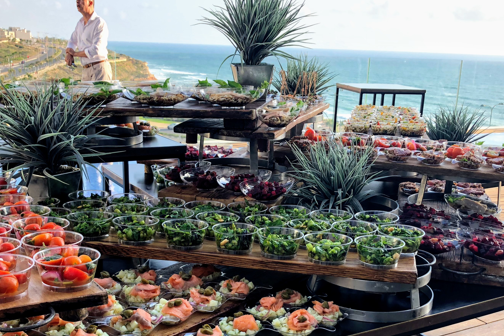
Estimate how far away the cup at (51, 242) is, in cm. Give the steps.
Endpoints: (23, 248), (80, 233)
True span ~ 9.3 cm
Span in the image = sqrt((80 - 23)**2 + (248 - 233)**2) = 59 px
Focal length ~ 620 px
Depth = focal length * true span / span in the image = 620 * 9.3 / 59 = 97.7 cm
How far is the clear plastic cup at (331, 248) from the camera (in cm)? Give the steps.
Endpoints: (304, 240), (352, 240)
True span ~ 9.0 cm
Span in the image = 352 - 304 = 48 px
Depth = focal length * true span / span in the image = 620 * 9.0 / 48 = 116.2 cm
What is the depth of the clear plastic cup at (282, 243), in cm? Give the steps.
Endpoints: (256, 234), (303, 234)
True span ~ 9.0 cm
Span in the image = 303 - 256 = 47 px
Depth = focal length * true span / span in the image = 620 * 9.0 / 47 = 118.7 cm
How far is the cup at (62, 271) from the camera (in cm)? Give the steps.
Endpoints: (32, 256), (99, 256)
True span ~ 9.4 cm
Span in the image = 99 - 32 = 67 px
Depth = focal length * true span / span in the image = 620 * 9.4 / 67 = 87.0 cm
